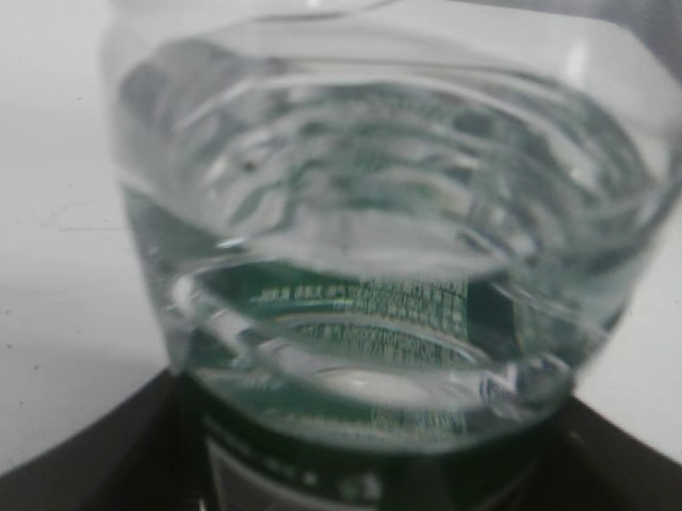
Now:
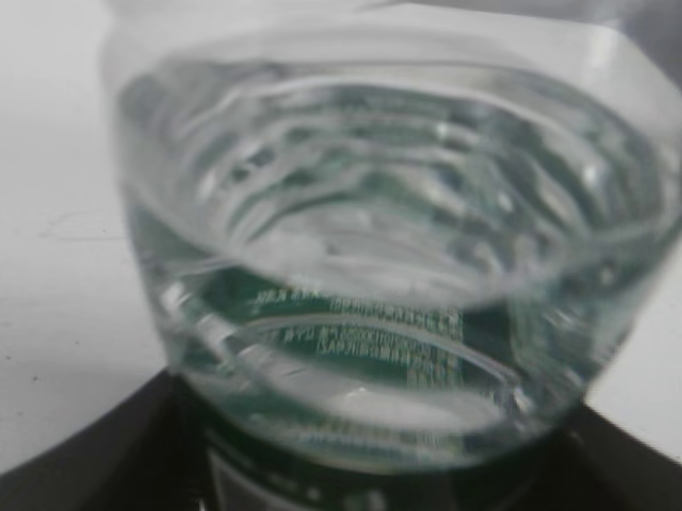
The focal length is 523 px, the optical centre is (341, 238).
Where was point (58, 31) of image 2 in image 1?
[57, 21]
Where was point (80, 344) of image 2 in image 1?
[83, 334]
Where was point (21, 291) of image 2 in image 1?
[23, 280]
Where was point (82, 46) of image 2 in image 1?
[82, 36]
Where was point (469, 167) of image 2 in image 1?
[473, 160]
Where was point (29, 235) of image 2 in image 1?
[30, 225]
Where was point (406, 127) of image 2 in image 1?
[410, 119]
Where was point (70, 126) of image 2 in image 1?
[71, 116]
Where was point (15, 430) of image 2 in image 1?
[17, 420]
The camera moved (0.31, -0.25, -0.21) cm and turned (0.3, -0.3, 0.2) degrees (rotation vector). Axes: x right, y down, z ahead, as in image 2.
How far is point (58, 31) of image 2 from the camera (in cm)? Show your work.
Same point in image 1: (57, 21)
Lens distortion: small
Without the rotation = (57, 21) rotated by (-0.3, 0.3, -0.2) degrees = (60, 26)
Disparity in y = 26 - 31 = -5 px, too small to triangulate
Depth ≈ 35.0 cm
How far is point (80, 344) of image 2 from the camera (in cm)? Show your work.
Same point in image 1: (83, 334)
Lens distortion: small
Without the rotation = (83, 334) rotated by (-0.3, 0.3, -0.2) degrees = (86, 337)
Disparity in y = 337 - 344 = -7 px, too small to triangulate
Depth ≈ 17.2 cm
